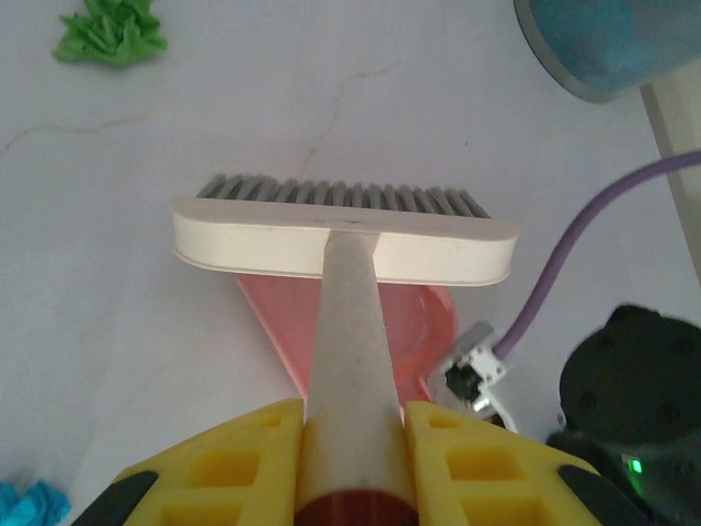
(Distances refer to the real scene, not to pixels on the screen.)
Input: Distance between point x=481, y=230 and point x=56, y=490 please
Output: Approximately 10.2 in.
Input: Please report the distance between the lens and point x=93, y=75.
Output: Approximately 11.1 in.
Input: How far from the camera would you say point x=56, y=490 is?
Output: Approximately 9.0 in.
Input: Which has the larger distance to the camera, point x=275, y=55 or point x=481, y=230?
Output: Point x=275, y=55.
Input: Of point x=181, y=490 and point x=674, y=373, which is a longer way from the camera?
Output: Point x=674, y=373.
